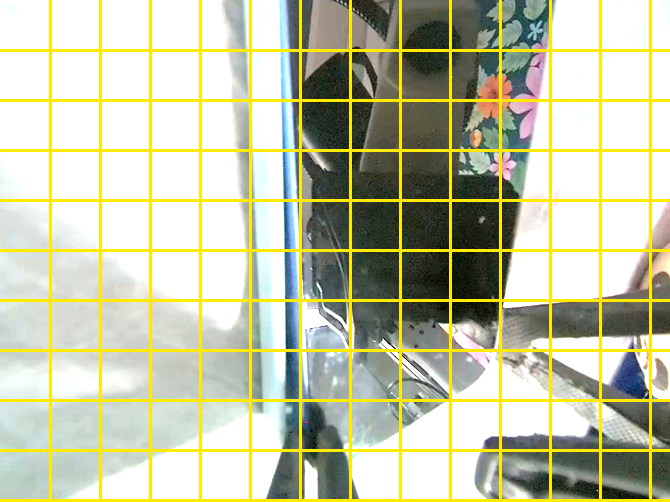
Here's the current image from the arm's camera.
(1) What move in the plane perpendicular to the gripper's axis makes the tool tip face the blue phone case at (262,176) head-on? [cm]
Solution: 1.0 to the left / 6.1 up
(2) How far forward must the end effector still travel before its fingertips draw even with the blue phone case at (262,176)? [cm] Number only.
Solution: 1.4
